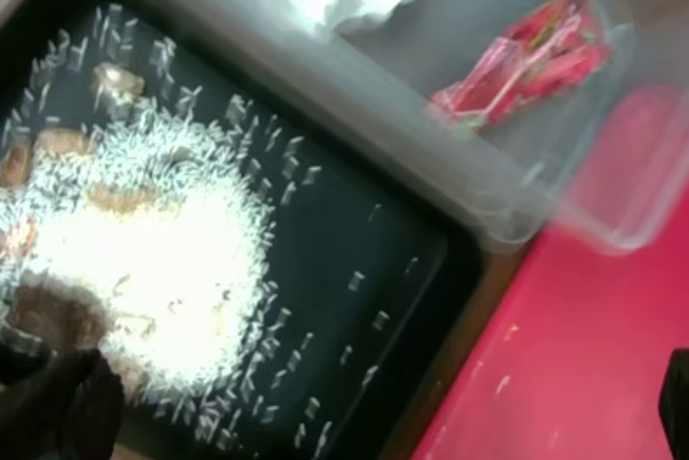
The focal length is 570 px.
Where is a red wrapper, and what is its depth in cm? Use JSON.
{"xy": [551, 51], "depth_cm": 36.2}
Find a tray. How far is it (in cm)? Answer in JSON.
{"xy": [361, 223], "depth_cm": 33.8}
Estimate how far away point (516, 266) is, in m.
0.37
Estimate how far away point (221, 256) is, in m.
0.31
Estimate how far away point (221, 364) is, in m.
0.31
